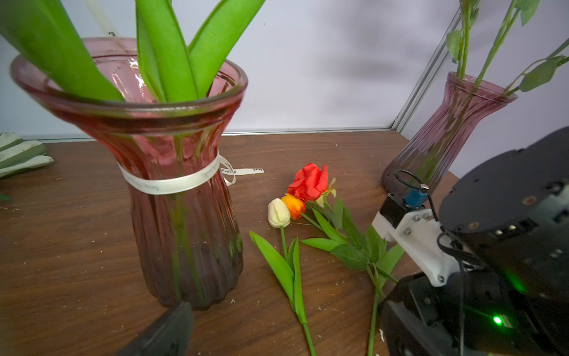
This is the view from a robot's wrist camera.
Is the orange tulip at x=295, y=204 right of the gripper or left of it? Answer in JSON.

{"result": "right"}

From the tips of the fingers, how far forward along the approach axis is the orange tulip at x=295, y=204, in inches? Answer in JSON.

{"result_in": 8.6}

